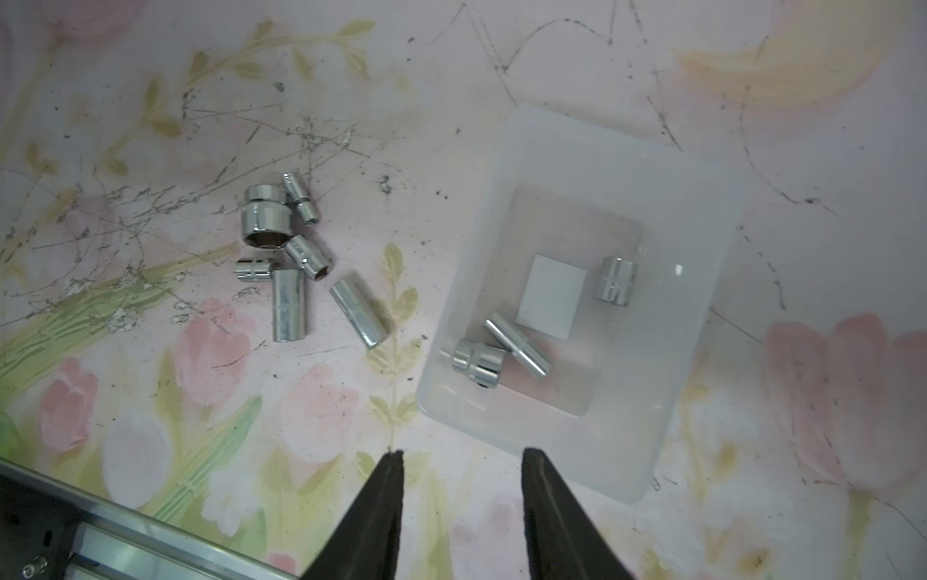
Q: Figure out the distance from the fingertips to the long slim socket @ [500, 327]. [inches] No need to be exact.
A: 5 inches
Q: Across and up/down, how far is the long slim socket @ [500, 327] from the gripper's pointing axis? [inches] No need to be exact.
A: right by 1 inch, down by 1 inch
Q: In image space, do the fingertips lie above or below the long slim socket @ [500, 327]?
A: below
